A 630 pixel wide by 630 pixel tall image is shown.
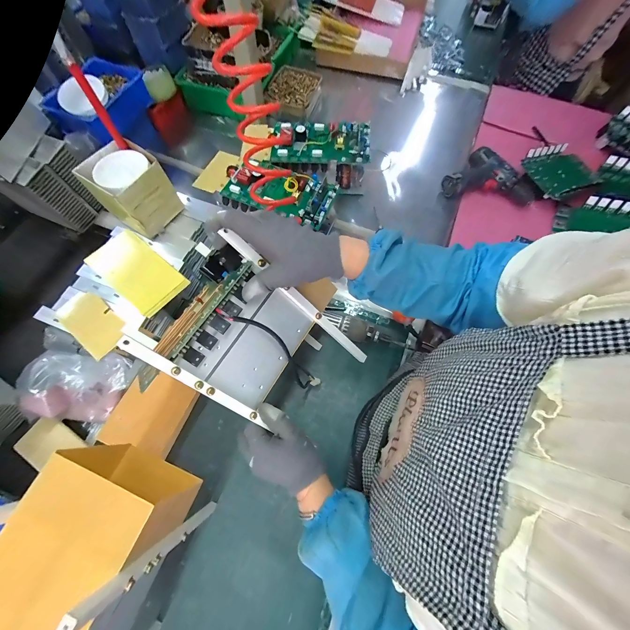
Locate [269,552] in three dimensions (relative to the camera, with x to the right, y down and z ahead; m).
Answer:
(-0.071, 0.368, 0.420)

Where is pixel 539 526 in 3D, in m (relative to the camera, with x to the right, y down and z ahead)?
(0.130, 0.122, 0.157)

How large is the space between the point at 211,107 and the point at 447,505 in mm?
1056

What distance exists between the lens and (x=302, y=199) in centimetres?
56.7

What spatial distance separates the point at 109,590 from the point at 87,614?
0.081 feet

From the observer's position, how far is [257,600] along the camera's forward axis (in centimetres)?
40.1

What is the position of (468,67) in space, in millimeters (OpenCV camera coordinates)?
(520, -842, 922)

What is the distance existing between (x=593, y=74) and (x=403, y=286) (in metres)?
2.258

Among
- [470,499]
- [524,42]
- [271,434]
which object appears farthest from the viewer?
[524,42]

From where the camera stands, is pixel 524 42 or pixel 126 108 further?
pixel 524 42

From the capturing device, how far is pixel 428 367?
0.314m

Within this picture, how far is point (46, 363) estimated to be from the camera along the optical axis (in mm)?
450

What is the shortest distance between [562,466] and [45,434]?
703 millimetres

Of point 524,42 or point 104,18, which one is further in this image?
point 524,42

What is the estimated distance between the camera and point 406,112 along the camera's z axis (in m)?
0.957

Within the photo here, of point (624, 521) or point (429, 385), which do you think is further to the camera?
point (429, 385)

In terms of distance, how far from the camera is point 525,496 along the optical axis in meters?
0.169

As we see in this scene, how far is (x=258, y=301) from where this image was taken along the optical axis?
1.094 ft

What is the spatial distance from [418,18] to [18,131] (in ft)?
4.140

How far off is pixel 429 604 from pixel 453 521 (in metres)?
0.051

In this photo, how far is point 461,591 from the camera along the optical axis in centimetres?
16.8

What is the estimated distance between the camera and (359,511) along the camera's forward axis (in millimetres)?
310

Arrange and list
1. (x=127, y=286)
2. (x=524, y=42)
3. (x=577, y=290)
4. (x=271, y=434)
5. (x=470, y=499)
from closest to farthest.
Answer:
(x=470, y=499) → (x=577, y=290) → (x=271, y=434) → (x=127, y=286) → (x=524, y=42)
